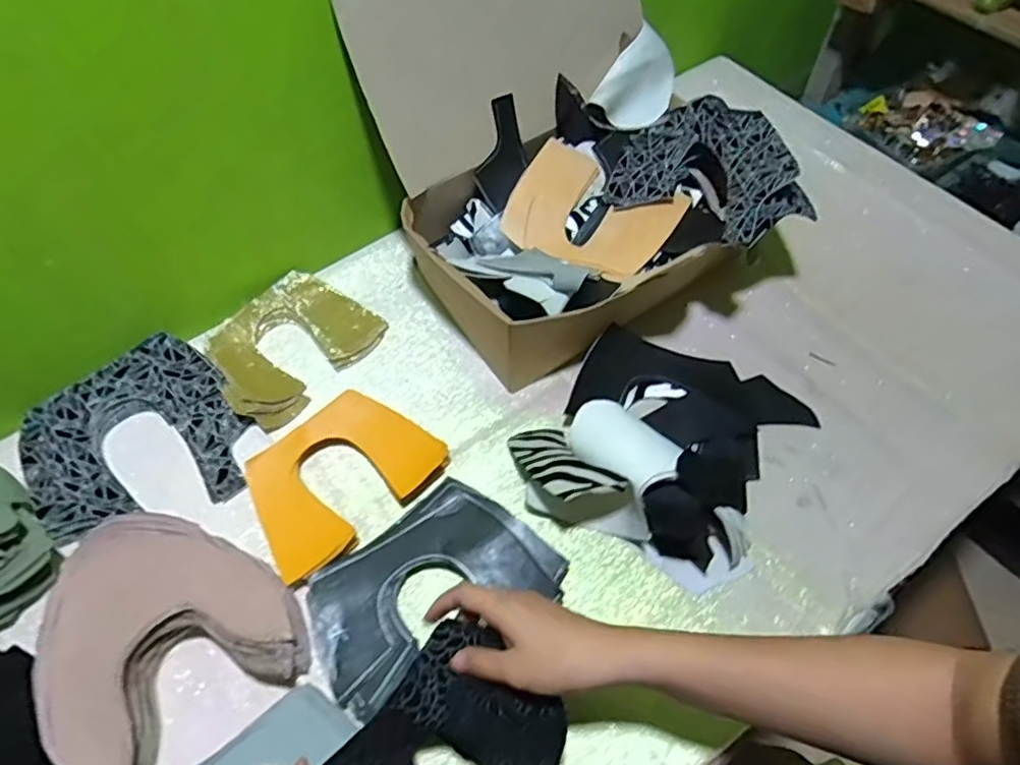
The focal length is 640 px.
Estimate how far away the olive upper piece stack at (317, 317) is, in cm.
66.0
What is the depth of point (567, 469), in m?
0.543
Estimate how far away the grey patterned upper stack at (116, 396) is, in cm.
59.9
